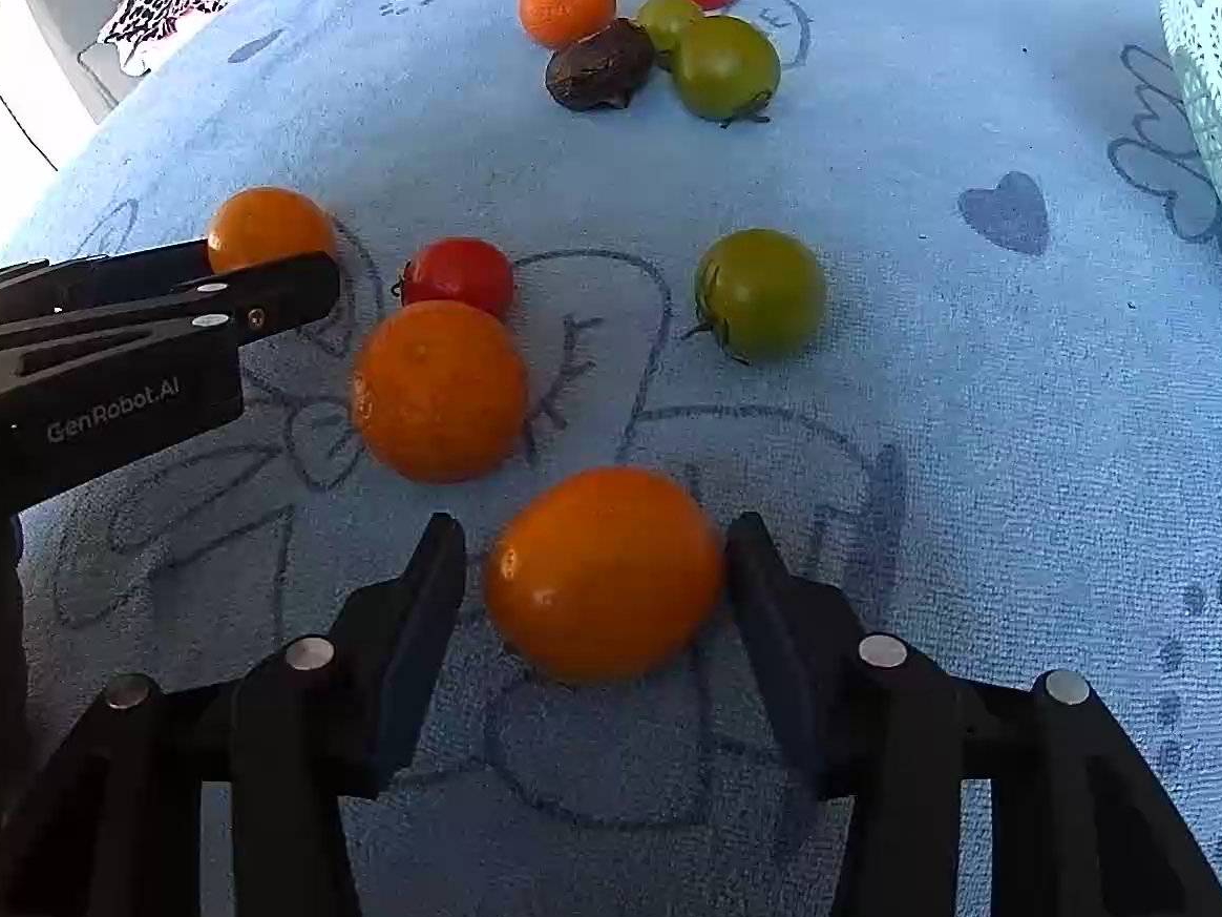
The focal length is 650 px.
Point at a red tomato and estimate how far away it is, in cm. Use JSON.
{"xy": [454, 269], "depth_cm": 15.2}
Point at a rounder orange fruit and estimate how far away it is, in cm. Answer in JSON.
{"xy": [606, 572], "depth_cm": 9.8}
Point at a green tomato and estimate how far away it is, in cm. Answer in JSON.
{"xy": [757, 284], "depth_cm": 13.2}
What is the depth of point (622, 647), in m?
0.097
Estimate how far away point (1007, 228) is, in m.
0.156
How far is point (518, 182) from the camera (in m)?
0.197
